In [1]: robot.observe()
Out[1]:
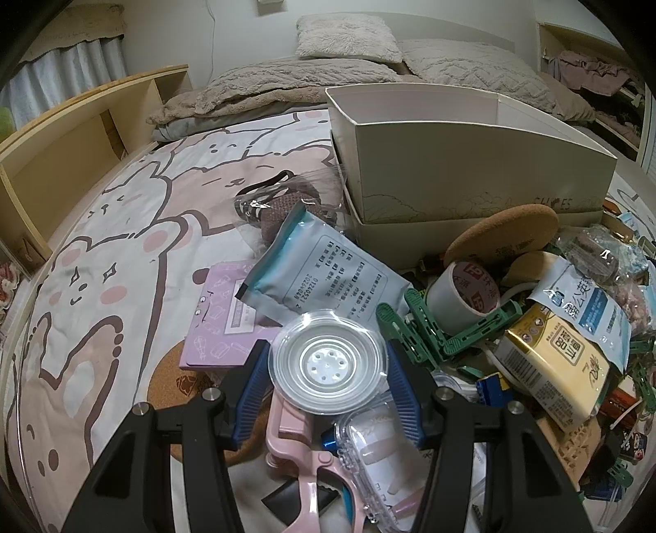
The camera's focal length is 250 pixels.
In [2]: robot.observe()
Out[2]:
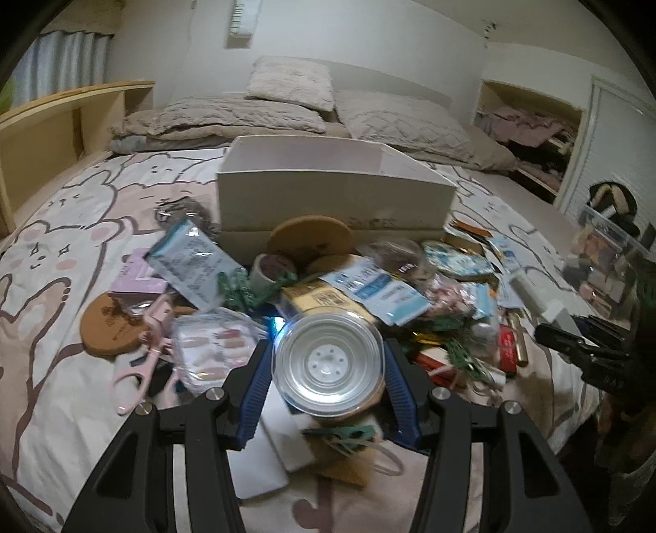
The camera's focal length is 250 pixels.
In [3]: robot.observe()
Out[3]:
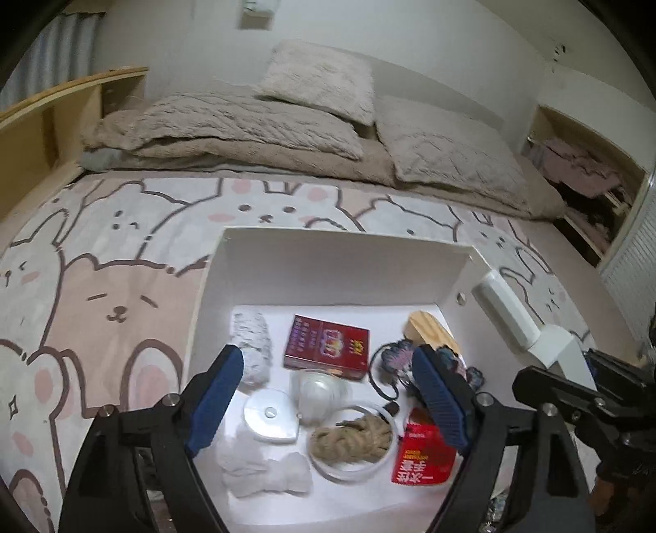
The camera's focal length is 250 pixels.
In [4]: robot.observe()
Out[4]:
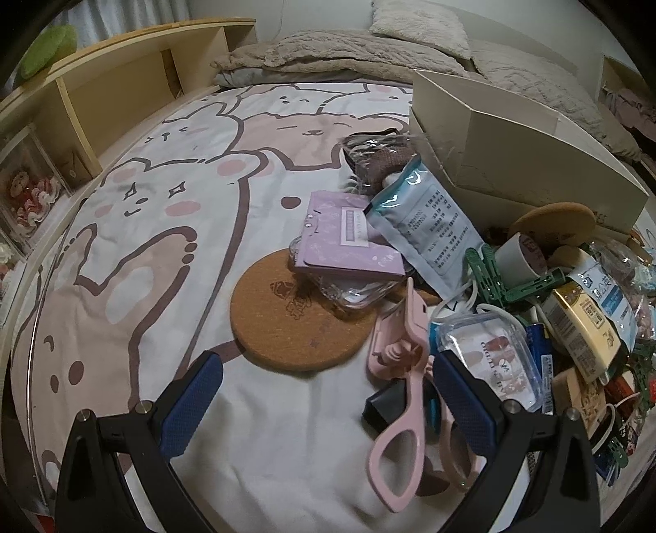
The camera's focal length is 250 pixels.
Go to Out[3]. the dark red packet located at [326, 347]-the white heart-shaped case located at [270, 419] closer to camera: white heart-shaped case
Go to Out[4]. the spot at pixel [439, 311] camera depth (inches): 6.4
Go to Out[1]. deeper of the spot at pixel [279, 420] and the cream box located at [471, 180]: cream box located at [471, 180]
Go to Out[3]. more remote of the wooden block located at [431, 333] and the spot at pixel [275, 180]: spot at pixel [275, 180]
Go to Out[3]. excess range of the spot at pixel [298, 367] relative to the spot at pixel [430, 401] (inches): 6.5
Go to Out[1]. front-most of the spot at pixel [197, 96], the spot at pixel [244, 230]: spot at pixel [244, 230]
